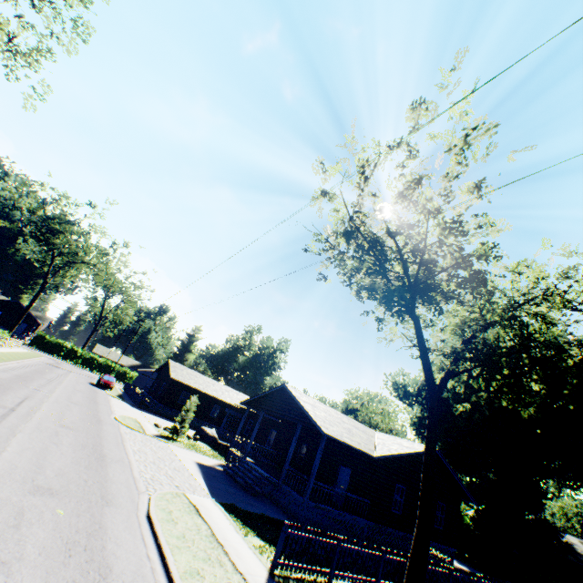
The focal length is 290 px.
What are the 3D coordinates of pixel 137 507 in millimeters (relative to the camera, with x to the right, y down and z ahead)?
(-4850, 6796, 9156)

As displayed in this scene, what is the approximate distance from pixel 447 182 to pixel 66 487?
16.2m

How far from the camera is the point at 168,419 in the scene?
115 feet

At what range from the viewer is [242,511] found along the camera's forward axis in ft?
43.0

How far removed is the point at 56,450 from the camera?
1088 centimetres

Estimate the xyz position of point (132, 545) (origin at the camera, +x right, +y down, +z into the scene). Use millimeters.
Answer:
(-3905, 6232, 7160)

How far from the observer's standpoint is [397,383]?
40.1 meters

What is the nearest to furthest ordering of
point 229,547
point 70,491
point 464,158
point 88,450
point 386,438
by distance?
point 70,491
point 229,547
point 464,158
point 88,450
point 386,438

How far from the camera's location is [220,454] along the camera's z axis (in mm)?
26469

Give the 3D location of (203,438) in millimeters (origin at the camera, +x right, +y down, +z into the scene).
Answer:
(-8825, 14770, 29266)

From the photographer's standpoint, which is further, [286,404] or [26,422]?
[286,404]

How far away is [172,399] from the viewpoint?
1519 inches

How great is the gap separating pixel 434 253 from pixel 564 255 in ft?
37.8

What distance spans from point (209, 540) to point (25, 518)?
190 inches

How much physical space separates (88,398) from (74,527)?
22688mm

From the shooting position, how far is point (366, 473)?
744 inches

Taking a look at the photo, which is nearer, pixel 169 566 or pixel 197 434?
pixel 169 566

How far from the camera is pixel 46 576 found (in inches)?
202

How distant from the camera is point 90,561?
598cm

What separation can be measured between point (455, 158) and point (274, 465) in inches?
1011

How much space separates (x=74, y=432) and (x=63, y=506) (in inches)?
318

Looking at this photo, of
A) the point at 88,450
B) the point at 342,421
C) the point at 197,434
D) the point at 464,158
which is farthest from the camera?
the point at 197,434

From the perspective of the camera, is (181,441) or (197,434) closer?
(181,441)
